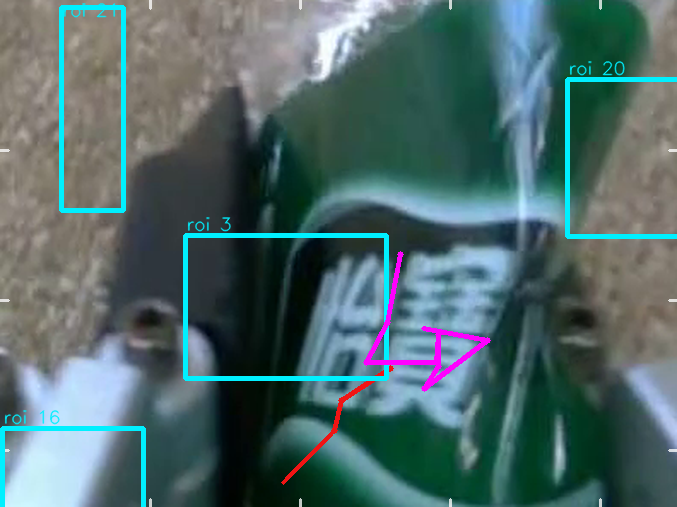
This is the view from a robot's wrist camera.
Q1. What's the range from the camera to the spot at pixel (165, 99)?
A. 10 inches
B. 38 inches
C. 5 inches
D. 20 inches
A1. C

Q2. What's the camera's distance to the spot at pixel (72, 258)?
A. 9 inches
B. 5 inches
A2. B

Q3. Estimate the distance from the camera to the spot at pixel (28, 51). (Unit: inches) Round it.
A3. 5 inches.

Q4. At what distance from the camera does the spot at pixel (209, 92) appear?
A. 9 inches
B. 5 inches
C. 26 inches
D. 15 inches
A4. B

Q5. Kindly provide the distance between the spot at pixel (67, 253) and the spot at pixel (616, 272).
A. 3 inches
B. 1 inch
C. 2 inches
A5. A

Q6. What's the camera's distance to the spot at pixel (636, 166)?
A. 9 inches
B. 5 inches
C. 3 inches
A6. B

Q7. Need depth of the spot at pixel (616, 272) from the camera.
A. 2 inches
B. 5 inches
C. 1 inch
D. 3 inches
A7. B

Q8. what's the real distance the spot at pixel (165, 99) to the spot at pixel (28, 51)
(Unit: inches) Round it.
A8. 1 inch.

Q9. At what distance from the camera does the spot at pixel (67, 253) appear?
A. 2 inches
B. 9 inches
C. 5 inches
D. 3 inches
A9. C

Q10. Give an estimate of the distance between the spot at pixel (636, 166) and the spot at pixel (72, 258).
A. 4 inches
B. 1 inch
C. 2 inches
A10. A

